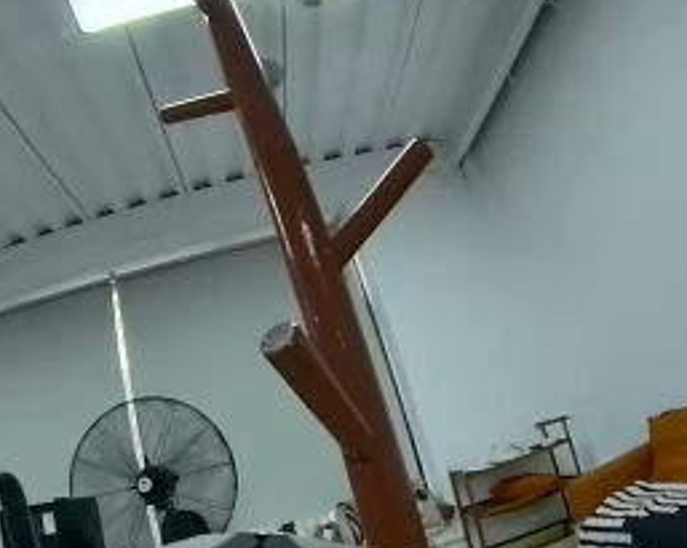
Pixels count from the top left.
Between the point at (137, 1) and the point at (308, 517), which is nearer the lens? Format: JSON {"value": "point at (137, 1)"}
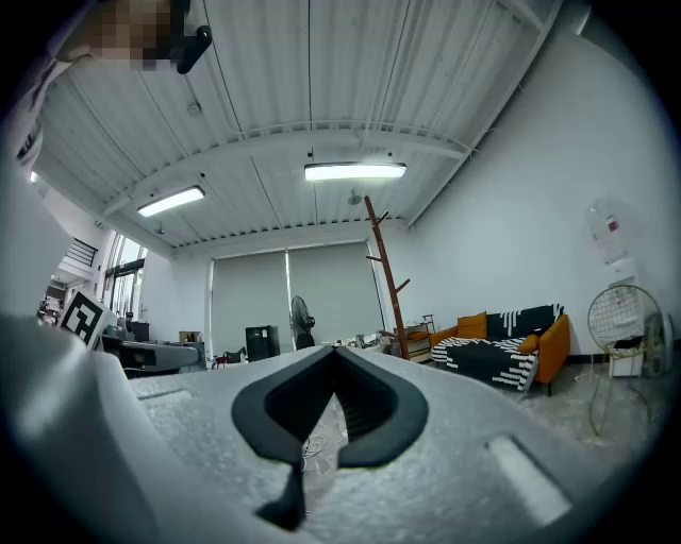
Between the point at (436, 187) and the point at (322, 231), which is nearer the lens? Format: JSON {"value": "point at (436, 187)"}
